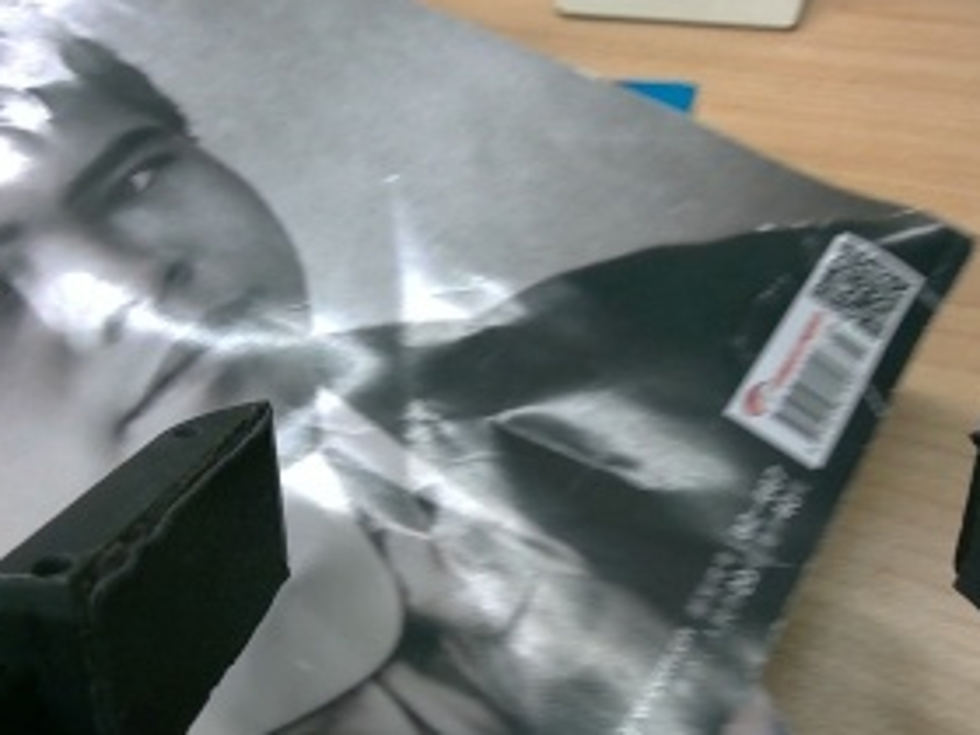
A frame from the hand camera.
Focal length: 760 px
Prompt: I need the width of the barcode sticker located at (834, 337).
Response: The barcode sticker located at (834, 337): about 1.6 cm.

Prompt: How far does the cover located at (341, 229) sit from the barcode sticker located at (834, 337)?
Response: Approximately 8.6 cm.

Prompt: Which of the barcode sticker located at (834, 337) and the cover located at (341, 229) is at the greater distance from the camera?
Response: My answer is the cover.

